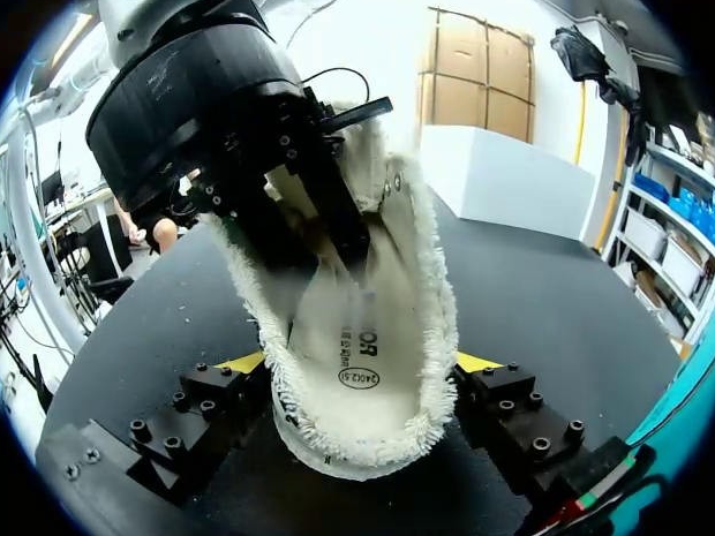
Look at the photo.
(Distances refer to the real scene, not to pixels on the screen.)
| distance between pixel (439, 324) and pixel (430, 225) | 4.1 cm |
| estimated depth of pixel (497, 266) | 22.8 cm |
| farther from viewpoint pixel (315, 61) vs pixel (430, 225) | pixel (315, 61) |
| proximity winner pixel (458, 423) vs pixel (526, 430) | pixel (526, 430) |
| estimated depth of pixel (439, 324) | 8.5 cm |
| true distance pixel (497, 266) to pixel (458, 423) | 18.1 cm |
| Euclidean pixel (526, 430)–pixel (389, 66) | 166.4 cm |
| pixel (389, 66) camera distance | 110.1 cm |
